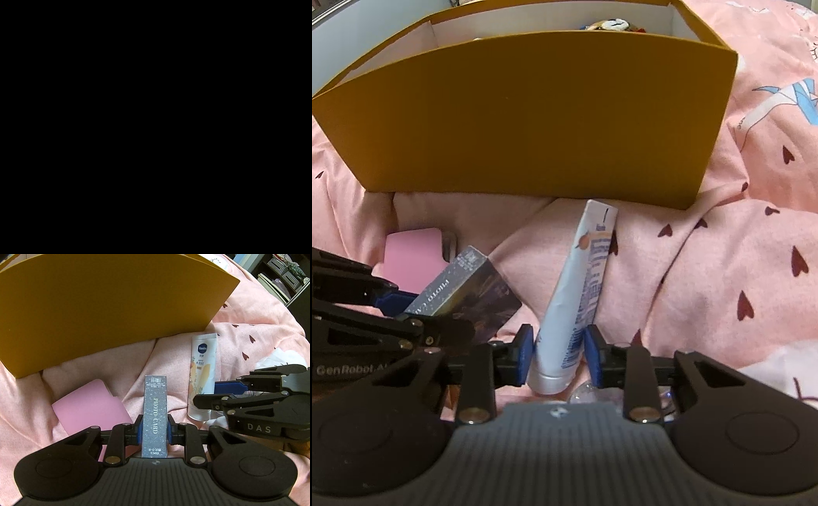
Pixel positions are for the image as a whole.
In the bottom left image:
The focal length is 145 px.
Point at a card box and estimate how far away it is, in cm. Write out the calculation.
Pixel: (155, 416)
Edge pixels: (143, 416), (166, 417)
Span in pixels = √((166 - 143)² + (417 - 416)²) = 23 px
Real span ≈ 2.2 cm
Distance from the camera = focal length × real span / span in pixels = 145 × 2.2 / 23 = 13.9 cm
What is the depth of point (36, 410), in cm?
12.2
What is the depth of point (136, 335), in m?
0.171
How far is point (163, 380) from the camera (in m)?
0.153
